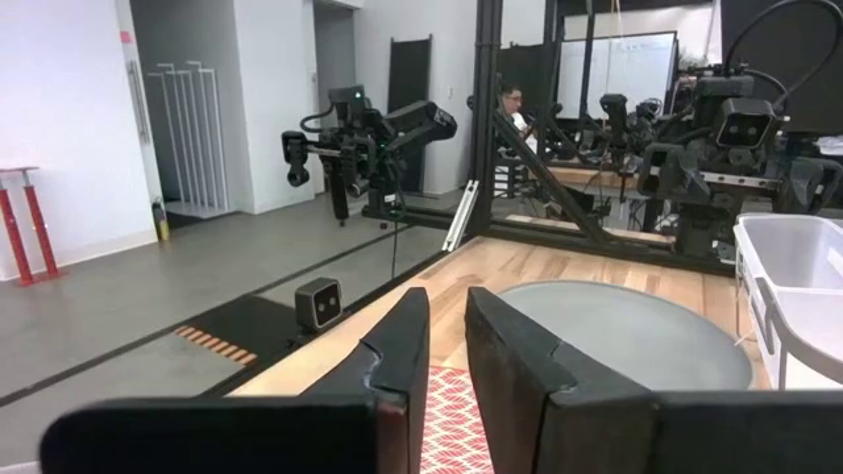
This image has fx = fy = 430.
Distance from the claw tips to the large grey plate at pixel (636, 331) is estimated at 447 mm.
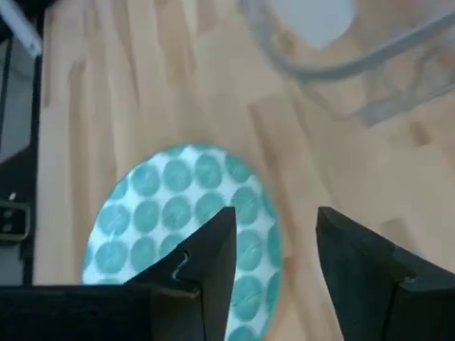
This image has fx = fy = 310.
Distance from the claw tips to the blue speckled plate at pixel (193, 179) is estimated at 200 mm.
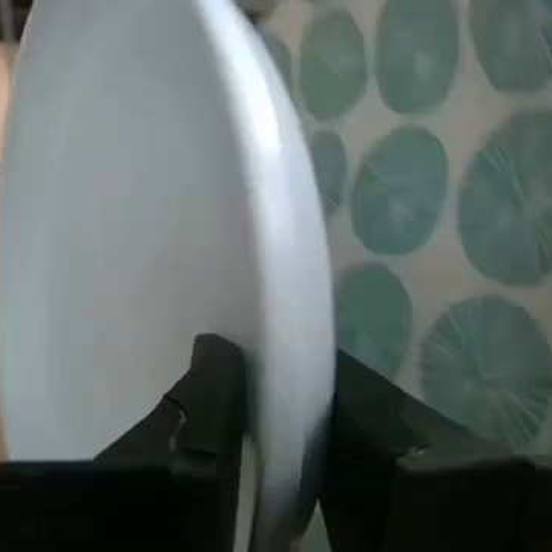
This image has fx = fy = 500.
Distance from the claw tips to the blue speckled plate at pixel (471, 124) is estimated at 67 mm.
